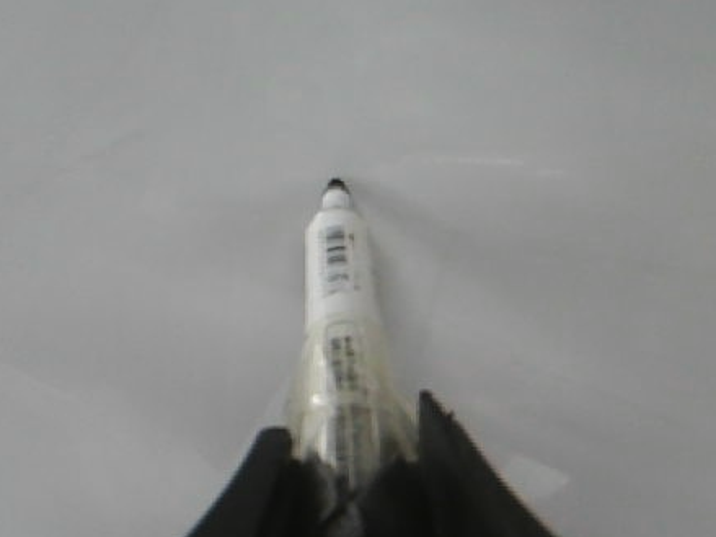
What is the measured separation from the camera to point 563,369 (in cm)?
19.5

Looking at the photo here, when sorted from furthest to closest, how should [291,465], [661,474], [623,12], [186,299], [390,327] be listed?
1. [186,299]
2. [390,327]
3. [661,474]
4. [623,12]
5. [291,465]

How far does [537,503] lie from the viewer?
214 millimetres

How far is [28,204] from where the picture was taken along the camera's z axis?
0.255 m

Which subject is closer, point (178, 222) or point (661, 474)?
point (661, 474)

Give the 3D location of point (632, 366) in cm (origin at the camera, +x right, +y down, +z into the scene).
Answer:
(6.3, 2.3, 18.7)

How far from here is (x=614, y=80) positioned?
0.166 meters

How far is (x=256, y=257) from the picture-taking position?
0.224 meters

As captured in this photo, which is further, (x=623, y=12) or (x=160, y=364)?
(x=160, y=364)

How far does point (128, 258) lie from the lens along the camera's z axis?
24.6cm

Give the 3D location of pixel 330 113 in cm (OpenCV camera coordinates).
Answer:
(-0.7, -3.8, 19.7)

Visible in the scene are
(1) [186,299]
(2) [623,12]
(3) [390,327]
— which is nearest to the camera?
(2) [623,12]

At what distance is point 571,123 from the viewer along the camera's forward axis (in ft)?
0.567

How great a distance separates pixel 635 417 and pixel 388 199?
7.8 cm

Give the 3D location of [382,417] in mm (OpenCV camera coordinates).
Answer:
(3, 21, 113)

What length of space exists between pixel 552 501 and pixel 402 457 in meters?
0.125

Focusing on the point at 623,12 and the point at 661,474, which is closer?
the point at 623,12

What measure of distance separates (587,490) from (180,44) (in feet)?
0.507

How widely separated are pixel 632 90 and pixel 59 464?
0.794 feet

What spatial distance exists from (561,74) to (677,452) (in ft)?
0.302

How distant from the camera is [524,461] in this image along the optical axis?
0.690ft

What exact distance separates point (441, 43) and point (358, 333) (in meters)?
0.075

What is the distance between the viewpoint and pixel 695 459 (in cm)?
18.9
